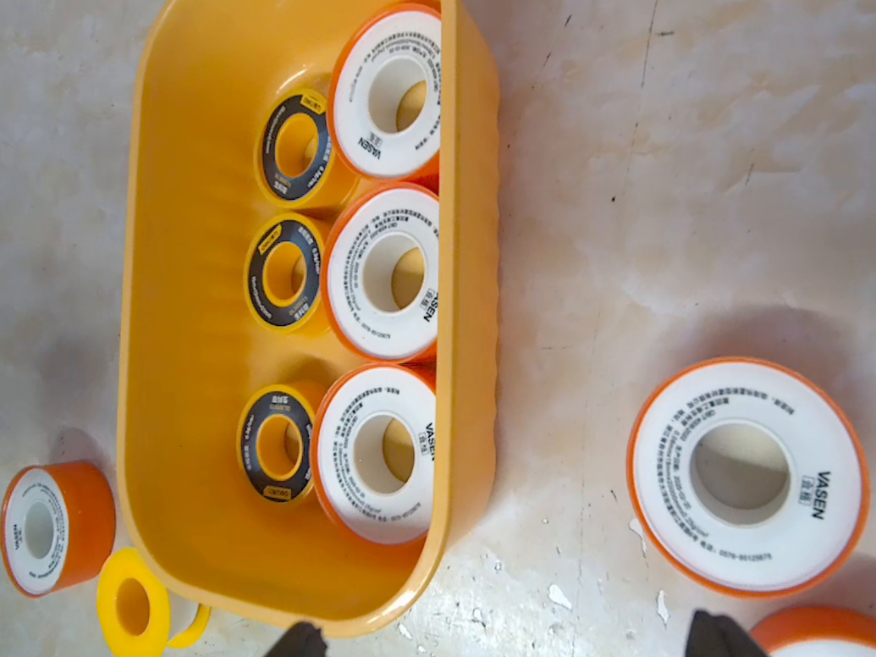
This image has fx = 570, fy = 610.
Which side of the sealing tape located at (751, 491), right or left, should a spoon go if it must sit between the sealing tape and the yellow roll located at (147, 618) in the picture?
left
If you numbered the yellow roll and the sealing tape from left to right, which would get number 1: the sealing tape or the yellow roll?
the yellow roll
Reading the image line by line, starting at the top like a page of text, which of the yellow roll or the sealing tape comes earlier?
the sealing tape
If fog creeps into the image from the top edge, which of the yellow roll or the sealing tape is swallowed first?
the sealing tape
Pulled directly away from the camera, would the sealing tape lead the way ahead of the yellow roll?
no
